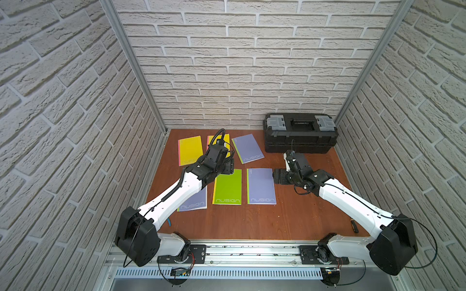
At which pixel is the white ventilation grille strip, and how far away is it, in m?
(239, 273), 0.718 m
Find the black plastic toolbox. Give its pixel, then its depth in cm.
(309, 133), 98.1 cm
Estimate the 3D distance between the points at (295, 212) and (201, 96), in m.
0.840
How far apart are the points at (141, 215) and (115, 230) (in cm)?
53.1
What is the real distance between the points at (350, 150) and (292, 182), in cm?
61.0
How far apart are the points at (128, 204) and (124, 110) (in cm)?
46.3
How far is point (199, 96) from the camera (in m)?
1.075
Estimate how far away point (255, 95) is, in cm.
106.3
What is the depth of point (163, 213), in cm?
44.3
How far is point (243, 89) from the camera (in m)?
1.034
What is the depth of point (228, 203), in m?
0.897
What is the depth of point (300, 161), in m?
0.627
